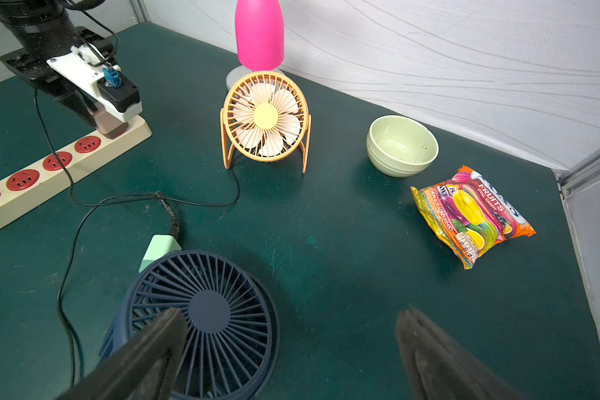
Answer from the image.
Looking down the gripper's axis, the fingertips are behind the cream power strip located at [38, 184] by 23 cm.
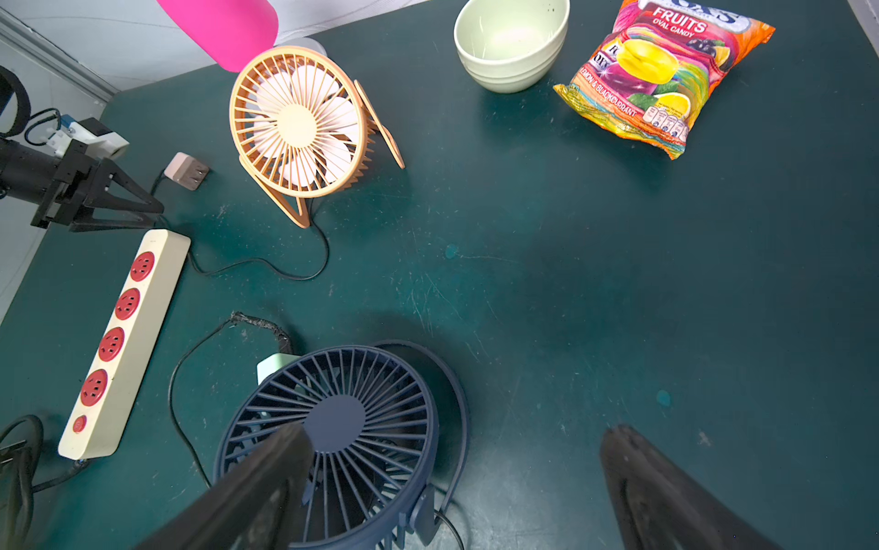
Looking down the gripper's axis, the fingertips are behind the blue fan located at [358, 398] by 9 cm.
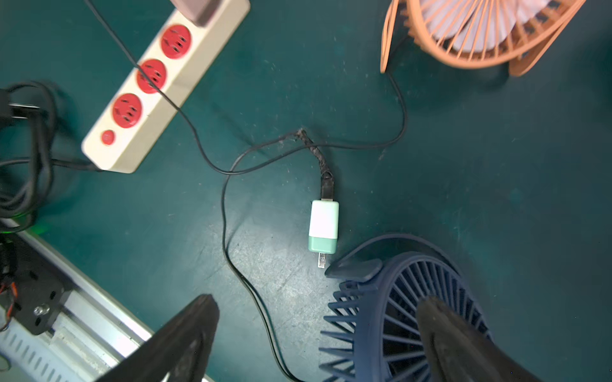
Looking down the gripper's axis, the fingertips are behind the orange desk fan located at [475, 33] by 16 cm.
